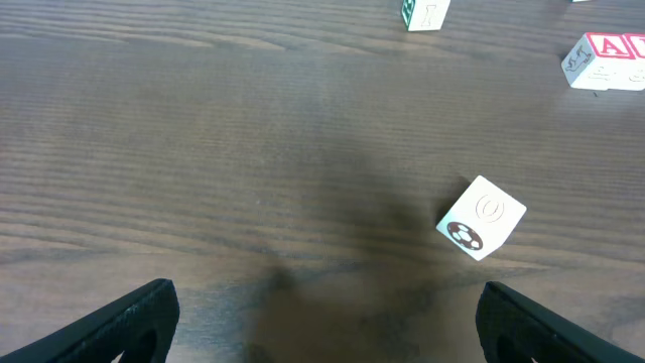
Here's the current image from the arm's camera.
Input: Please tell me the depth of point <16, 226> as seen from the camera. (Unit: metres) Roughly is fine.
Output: approximately 0.19 m
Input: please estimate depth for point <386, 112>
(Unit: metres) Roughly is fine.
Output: approximately 0.25 m
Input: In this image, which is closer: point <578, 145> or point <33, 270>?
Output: point <33, 270>
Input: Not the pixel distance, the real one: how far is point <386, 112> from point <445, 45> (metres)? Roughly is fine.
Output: approximately 0.10 m
